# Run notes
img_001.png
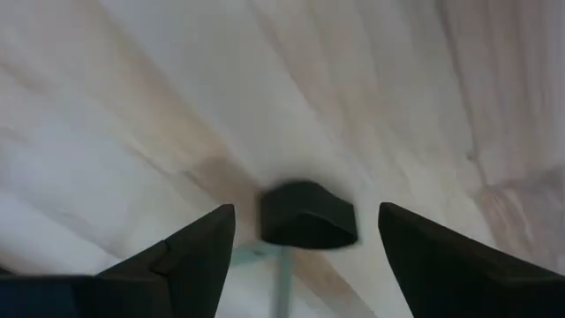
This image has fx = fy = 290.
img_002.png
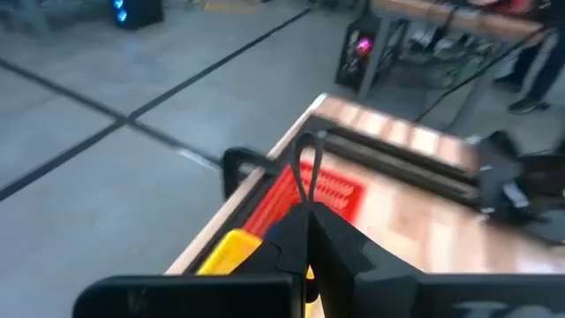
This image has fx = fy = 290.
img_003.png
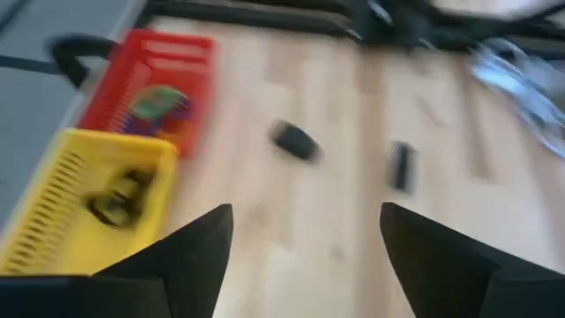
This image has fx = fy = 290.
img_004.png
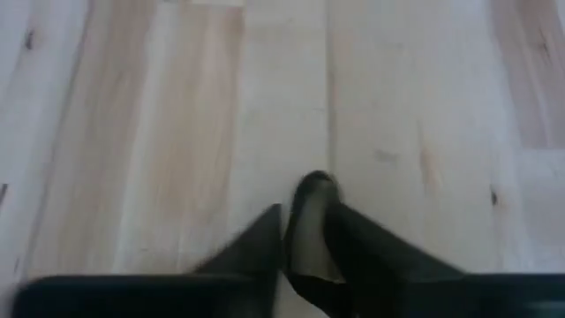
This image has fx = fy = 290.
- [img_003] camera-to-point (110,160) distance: 0.313 meters
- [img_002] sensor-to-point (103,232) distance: 1.182 meters
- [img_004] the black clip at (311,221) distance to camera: 0.119 meters
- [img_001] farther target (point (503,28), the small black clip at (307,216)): the small black clip at (307,216)
